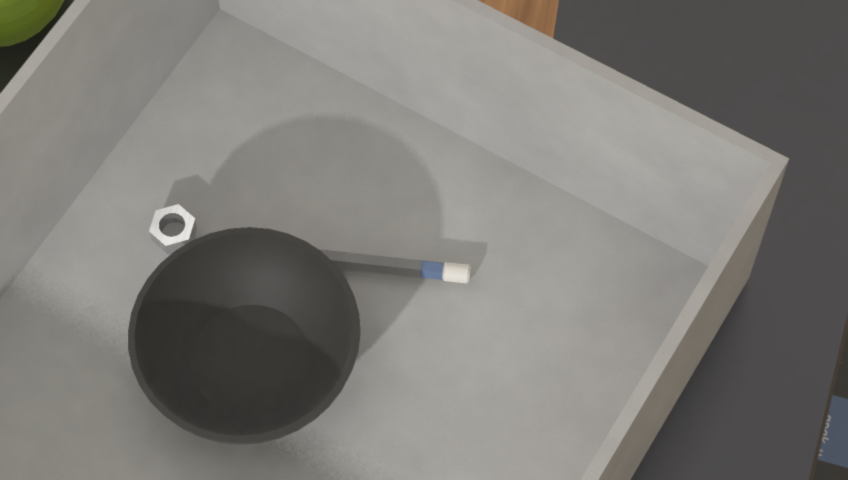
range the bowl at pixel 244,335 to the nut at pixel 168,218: 2.8 in
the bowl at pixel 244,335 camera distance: 36.3 in
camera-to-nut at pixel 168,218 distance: 37.3 in
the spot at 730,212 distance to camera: 34.9 in
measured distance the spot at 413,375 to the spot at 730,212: 6.4 in
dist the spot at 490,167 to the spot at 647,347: 4.6 in
